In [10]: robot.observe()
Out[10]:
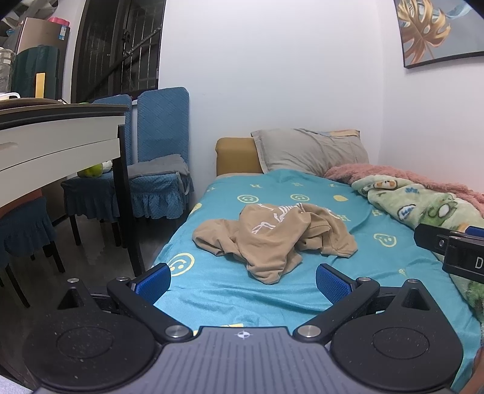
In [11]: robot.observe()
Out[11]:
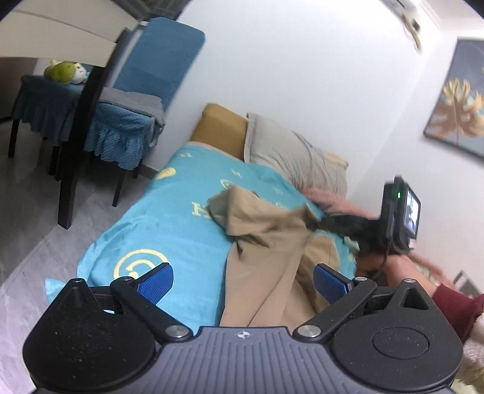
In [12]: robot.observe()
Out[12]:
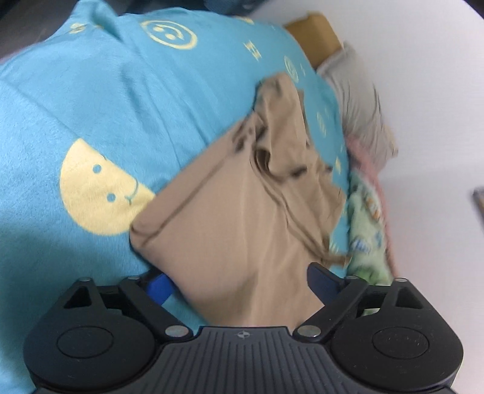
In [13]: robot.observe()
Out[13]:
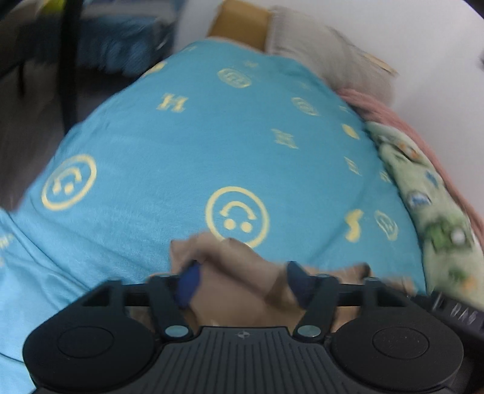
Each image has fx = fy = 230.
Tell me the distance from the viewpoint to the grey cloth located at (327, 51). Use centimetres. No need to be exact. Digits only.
71
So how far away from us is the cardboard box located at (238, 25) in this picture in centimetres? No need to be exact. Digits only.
70
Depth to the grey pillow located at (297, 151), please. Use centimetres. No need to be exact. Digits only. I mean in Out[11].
110
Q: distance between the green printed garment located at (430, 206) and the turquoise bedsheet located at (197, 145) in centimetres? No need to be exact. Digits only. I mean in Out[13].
60
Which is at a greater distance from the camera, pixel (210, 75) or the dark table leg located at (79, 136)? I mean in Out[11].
pixel (210, 75)
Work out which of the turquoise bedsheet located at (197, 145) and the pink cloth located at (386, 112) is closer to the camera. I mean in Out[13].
turquoise bedsheet
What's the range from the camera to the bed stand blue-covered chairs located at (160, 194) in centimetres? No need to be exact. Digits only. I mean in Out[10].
111
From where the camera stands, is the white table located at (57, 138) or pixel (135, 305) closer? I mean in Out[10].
pixel (135, 305)
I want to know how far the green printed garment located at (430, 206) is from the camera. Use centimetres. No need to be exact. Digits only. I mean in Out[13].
46
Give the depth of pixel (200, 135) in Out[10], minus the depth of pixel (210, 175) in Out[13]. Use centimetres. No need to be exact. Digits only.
111
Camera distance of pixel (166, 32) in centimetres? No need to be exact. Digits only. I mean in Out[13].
64
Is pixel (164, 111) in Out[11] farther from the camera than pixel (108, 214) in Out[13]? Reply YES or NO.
YES
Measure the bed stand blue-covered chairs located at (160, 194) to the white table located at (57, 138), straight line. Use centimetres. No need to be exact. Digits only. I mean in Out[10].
72
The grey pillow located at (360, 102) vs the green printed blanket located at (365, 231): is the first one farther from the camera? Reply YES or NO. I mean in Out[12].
YES
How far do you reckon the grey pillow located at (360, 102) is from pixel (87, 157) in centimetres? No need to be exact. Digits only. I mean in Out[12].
111
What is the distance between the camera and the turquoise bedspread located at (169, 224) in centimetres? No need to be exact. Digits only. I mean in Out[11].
37
